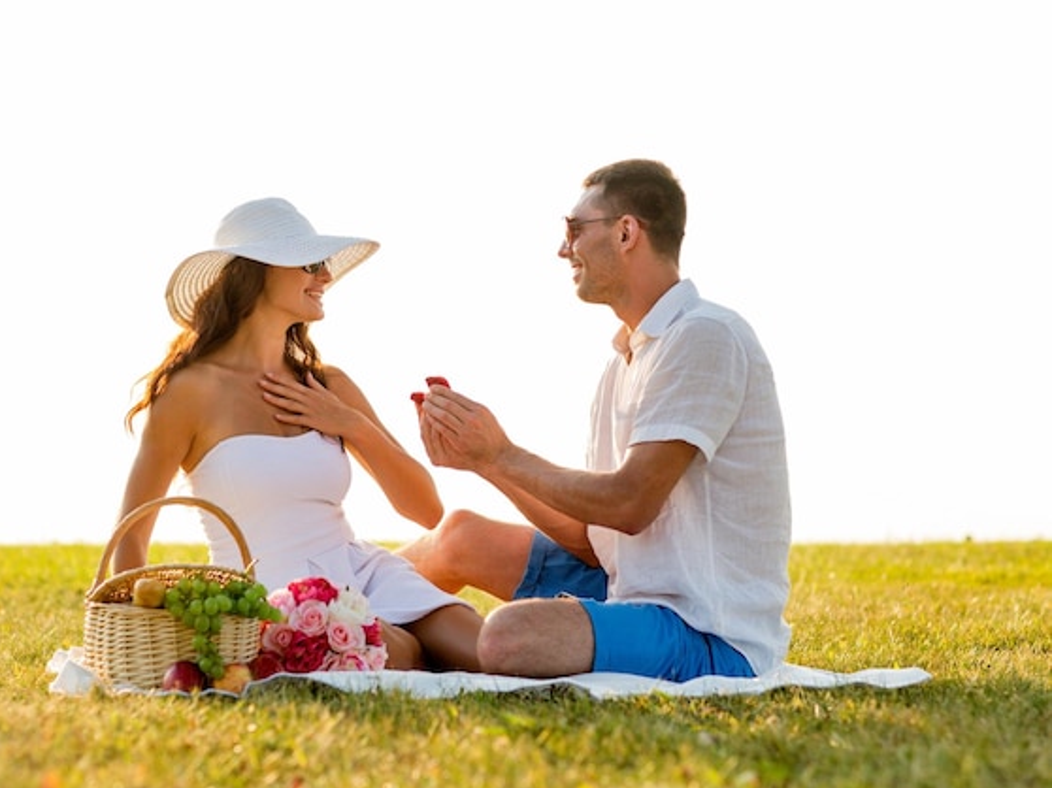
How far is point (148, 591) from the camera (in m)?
5.430
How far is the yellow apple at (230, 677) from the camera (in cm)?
537.1
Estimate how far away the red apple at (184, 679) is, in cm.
537.9
